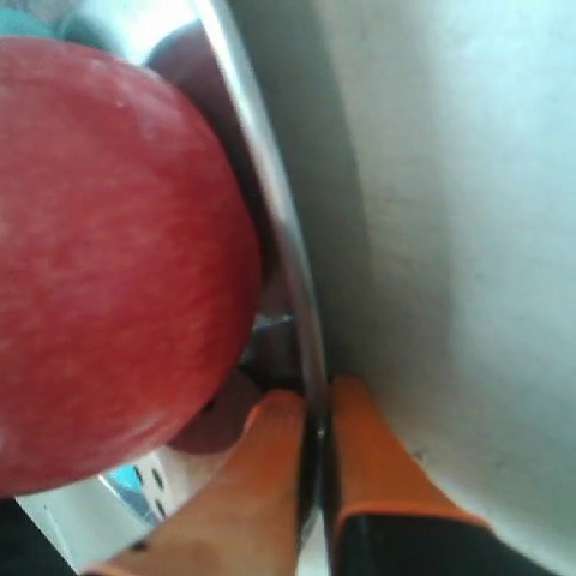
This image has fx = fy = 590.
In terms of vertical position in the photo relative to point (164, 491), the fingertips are further up.
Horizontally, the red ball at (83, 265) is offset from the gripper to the left.
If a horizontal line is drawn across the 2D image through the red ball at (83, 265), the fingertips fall below it.
